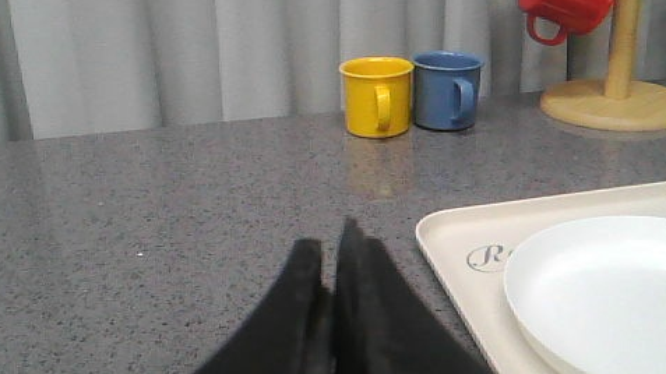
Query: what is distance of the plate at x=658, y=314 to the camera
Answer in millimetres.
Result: 393 millimetres.
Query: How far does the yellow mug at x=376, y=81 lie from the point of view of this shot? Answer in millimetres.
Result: Its depth is about 664 millimetres.
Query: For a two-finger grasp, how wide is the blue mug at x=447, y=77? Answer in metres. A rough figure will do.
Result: Around 0.07 metres across.
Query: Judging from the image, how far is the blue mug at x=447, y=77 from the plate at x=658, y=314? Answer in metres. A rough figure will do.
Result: That's roughly 0.33 metres.
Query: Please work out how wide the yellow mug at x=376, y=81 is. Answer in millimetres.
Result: 65 millimetres or so.
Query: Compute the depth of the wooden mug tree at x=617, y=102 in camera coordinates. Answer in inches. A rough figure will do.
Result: Around 29 inches.
